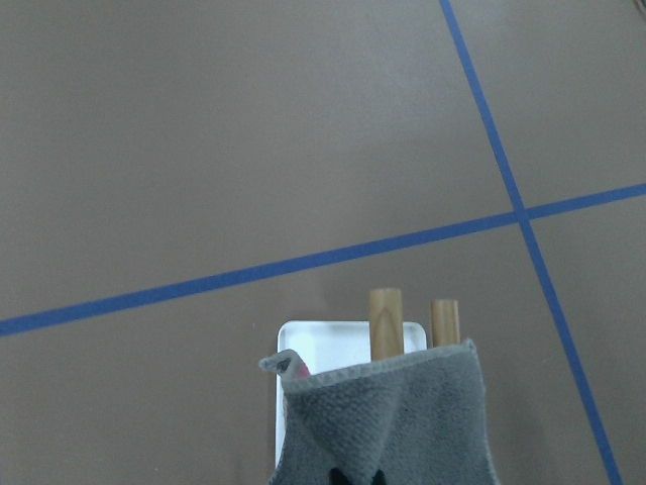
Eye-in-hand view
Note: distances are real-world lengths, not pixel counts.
pixel [365, 18]–pixel [544, 111] distance: 17.7 cm.
pixel [544, 111] depth (from camera): 41.6 cm.
pixel [411, 433] to pixel [127, 305] dist: 22.3 cm.
pixel [578, 298]–pixel [157, 190] distance: 33.4 cm.
depth at pixel [365, 18]: 40.5 cm.
pixel [472, 394] range from camera: 16.5 cm.
closer one (pixel [411, 433], pixel [157, 190]): Pixel [411, 433].
